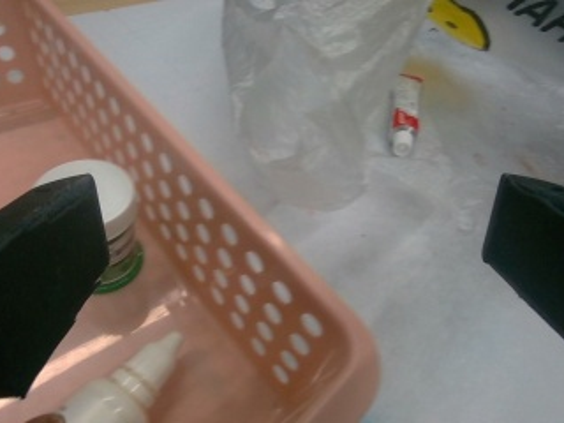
Operator: Is the distance from the camera to the point at [423, 219] greater than the distance to the point at [252, 386]?
A: No B: Yes
Robot: B: Yes
Operator: How far off is the point at [351, 371] from whoever took this picture?
A: 11 centimeters B: 6 centimeters
Robot: A: 11 centimeters
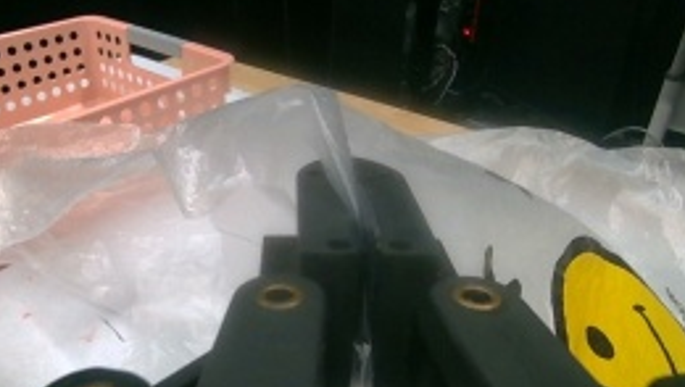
Operator: Is the distance from the camera to the point at [538, 25] greater than the distance to the point at [356, 261]?
A: No B: Yes
Robot: B: Yes
Operator: How far off is the point at [288, 351] from whoever took this picture?
A: 3 centimeters B: 24 centimeters C: 12 centimeters D: 6 centimeters
Robot: D: 6 centimeters
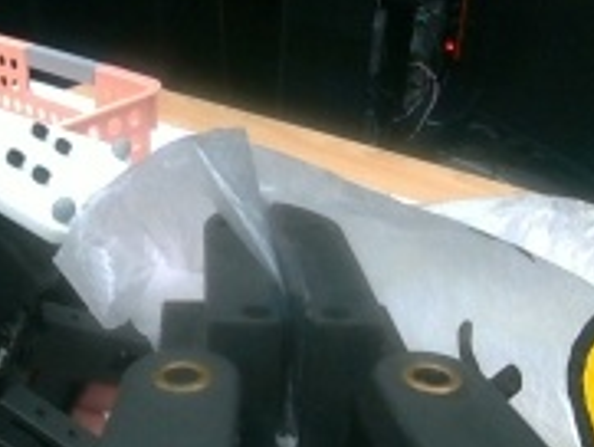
Operator: Is the distance from the camera to the point at [103, 363] greater than the distance to the point at [543, 156]?
A: No B: Yes
Robot: A: No
Operator: How far off is the point at [283, 96] from whoever took this picture?
A: 866 centimeters B: 180 centimeters C: 82 centimeters D: 395 centimeters
Robot: B: 180 centimeters
